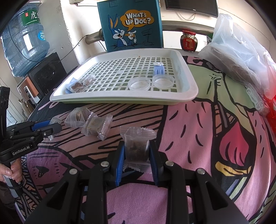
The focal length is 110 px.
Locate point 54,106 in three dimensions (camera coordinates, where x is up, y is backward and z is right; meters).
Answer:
(0.025, -0.225, -0.223)

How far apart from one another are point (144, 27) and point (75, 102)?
1.265 ft

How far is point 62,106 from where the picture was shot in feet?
0.72

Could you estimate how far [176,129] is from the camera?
0.14 metres

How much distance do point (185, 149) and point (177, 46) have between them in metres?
1.50

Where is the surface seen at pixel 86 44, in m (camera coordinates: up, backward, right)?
(0.430, -0.467, -0.296)

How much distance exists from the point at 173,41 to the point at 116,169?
5.040ft

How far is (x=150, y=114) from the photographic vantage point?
162mm

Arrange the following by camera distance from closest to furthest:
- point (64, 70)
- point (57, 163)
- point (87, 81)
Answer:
point (57, 163) < point (87, 81) < point (64, 70)

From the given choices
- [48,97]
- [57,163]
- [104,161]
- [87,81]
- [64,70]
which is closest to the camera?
[104,161]

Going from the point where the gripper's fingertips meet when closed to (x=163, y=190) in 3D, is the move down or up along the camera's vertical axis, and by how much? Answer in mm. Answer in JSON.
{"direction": "down", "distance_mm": 42}

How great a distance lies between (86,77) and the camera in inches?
8.32

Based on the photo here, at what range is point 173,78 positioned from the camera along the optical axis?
7.43 inches

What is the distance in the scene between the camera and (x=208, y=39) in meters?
0.29

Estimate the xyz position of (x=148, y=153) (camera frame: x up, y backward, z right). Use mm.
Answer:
(-40, -107, 13)

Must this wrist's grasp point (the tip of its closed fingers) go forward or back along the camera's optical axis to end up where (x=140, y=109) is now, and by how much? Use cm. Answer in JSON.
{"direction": "forward", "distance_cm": 4.3}

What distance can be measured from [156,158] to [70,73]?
0.48 meters

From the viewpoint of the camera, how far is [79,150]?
0.448ft

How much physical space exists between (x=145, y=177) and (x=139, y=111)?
10.0cm

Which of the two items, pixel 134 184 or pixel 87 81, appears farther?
pixel 87 81

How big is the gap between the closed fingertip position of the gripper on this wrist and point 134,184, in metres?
0.05

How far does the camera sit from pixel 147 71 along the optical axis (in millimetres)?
233

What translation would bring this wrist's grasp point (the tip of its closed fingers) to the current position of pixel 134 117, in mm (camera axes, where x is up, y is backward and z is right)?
(35, -34, -4)

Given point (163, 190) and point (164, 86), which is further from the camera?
point (164, 86)

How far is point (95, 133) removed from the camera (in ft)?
0.46

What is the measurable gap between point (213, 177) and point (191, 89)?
12.3cm
